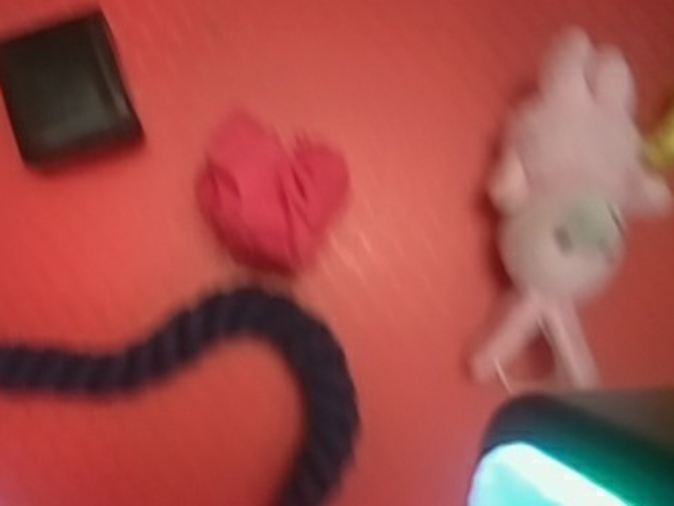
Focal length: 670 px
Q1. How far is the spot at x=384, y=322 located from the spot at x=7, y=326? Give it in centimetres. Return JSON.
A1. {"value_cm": 13.4}

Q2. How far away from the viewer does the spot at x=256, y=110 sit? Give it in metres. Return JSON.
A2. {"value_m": 0.241}

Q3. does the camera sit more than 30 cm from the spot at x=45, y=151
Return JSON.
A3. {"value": false}

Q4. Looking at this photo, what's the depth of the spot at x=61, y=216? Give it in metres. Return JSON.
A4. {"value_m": 0.230}

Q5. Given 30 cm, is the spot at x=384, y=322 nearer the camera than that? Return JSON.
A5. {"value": true}

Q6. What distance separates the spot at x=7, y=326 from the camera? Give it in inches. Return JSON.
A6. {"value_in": 8.8}

